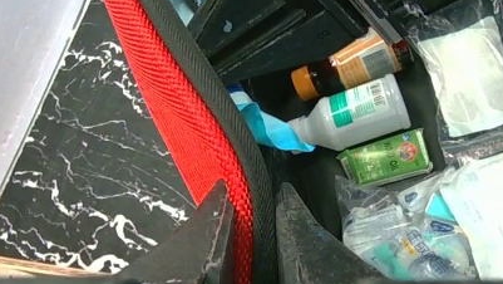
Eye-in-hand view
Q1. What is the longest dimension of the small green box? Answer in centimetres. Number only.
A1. 6.4

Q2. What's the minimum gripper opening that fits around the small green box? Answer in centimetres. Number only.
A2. 3.5

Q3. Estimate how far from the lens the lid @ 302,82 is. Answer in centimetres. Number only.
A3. 42.2

